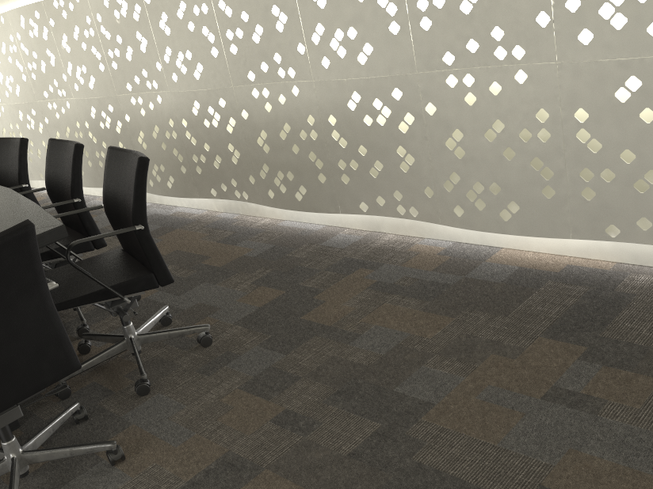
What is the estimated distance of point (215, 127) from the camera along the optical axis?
385 cm

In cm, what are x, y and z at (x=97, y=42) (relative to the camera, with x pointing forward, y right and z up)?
(437, -142, 125)

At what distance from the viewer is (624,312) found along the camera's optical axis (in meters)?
2.24

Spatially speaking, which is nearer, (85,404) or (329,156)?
(85,404)

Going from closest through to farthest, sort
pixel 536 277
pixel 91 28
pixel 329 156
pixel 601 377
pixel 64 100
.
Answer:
pixel 601 377
pixel 536 277
pixel 329 156
pixel 91 28
pixel 64 100

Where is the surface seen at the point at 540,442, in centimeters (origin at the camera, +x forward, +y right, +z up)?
(174, 53, -49)

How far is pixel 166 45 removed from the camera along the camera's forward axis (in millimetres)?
3871

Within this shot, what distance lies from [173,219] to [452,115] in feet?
7.10

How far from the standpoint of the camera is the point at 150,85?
14.0 feet

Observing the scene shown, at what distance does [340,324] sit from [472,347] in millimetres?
532

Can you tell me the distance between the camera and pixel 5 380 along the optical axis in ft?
5.93

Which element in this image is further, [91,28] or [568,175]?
[91,28]

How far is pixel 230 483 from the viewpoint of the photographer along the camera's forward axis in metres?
1.85

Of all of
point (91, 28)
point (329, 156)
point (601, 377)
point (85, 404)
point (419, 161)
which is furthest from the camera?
point (91, 28)

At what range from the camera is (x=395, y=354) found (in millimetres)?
2283

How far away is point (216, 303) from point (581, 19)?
177cm

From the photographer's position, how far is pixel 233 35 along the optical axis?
3568mm

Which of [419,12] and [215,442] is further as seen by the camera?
[419,12]

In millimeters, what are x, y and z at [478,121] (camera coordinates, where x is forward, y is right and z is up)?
(2684, 582, 472)

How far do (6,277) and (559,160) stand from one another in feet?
6.00

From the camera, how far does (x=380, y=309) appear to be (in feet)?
8.56

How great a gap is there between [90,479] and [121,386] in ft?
1.67

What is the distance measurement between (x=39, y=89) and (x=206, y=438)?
3988 mm
